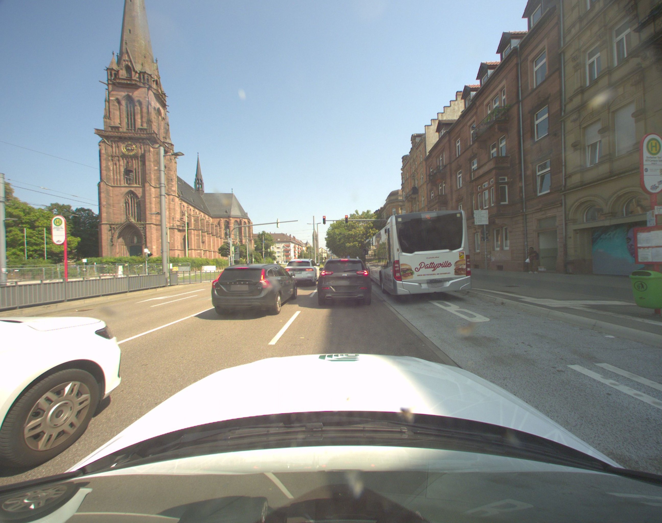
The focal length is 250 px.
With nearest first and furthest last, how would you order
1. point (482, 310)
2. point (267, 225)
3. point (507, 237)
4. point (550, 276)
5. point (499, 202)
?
point (482, 310) < point (550, 276) < point (499, 202) < point (507, 237) < point (267, 225)

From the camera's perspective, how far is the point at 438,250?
8.05 meters

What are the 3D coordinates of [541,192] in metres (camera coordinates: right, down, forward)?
(13.93, -4.54, 16.76)

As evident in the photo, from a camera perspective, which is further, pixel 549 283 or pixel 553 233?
pixel 553 233

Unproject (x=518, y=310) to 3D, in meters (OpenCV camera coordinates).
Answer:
(4.71, 1.28, 6.37)

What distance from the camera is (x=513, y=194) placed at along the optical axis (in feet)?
60.5

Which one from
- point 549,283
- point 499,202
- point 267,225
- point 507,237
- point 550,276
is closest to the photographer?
point 549,283

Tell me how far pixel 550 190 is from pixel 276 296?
18.3 metres

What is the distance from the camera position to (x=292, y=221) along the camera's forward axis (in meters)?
25.1

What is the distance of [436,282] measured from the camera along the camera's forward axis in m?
8.09

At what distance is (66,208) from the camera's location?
209 ft

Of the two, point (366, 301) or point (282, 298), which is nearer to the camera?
point (282, 298)

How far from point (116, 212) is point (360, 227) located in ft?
192

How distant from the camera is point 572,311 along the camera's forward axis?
5348 millimetres

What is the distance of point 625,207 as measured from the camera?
46.5ft

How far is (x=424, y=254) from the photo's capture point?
8101mm

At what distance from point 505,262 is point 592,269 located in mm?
5757

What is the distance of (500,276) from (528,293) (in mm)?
7849

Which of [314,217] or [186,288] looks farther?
[314,217]

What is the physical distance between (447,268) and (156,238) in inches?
2750

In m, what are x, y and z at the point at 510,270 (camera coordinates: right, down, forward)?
(13.35, 0.81, 18.92)

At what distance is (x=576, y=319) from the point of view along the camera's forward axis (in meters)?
4.98

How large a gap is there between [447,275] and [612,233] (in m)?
11.8
